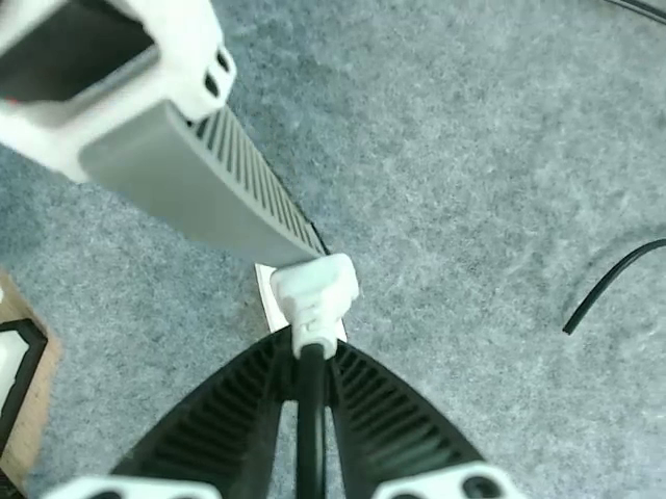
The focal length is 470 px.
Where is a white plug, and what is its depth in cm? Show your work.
Location: (314, 289)
Opposite edges: (308, 262), (334, 351)
Apparent size = √((334 − 308)² + (351 − 262)²) = 93 px
Actual size ≈ 2.5 cm
Distance from the camera = focal length × actual size ÷ apparent size = 470 × 2.5 ÷ 93 = 12.6 cm
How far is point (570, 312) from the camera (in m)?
0.216
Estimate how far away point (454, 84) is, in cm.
21.5
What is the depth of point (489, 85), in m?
0.216
